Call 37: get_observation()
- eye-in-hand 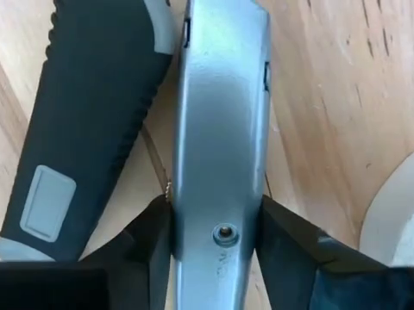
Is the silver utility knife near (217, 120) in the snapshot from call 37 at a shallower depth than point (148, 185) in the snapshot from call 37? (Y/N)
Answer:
Y
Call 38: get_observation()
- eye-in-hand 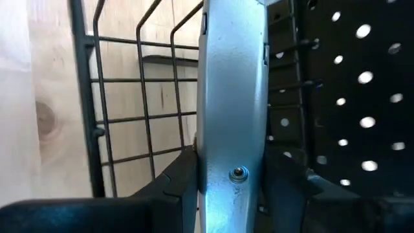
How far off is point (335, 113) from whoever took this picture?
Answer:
14.1cm
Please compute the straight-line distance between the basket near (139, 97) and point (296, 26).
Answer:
14.6cm
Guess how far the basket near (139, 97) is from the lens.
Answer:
19.8cm
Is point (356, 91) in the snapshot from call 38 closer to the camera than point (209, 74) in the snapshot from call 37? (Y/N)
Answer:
N
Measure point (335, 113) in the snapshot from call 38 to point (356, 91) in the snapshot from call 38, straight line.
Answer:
1.9cm
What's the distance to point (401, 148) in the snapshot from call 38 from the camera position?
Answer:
11.7cm
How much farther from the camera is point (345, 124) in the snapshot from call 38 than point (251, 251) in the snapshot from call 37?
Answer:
4.6cm
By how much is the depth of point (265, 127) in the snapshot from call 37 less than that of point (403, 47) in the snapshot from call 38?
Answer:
3.1cm
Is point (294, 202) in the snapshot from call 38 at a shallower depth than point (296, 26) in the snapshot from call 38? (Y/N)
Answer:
Y
